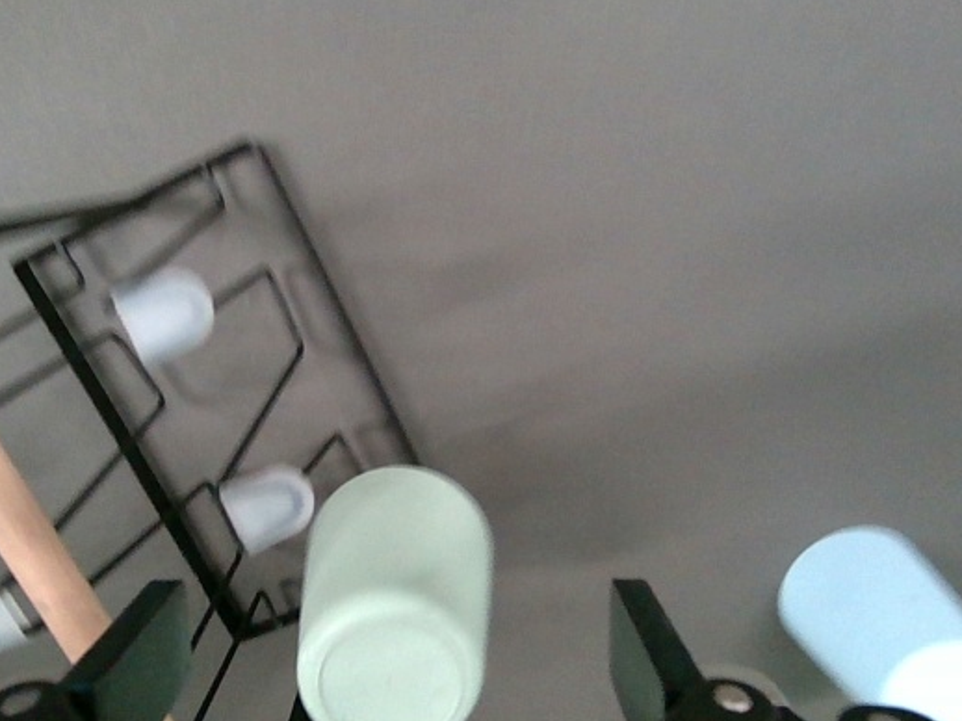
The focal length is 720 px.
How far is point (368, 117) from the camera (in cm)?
32.7
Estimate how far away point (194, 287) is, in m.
0.195
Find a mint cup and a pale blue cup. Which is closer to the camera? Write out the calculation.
Mint cup: pixel (394, 614), depth: about 22.2 cm
Pale blue cup: pixel (892, 630), depth: about 32.0 cm
Compare the depths: 22.2 < 32.0
Closer to the camera: mint cup
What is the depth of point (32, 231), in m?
0.337
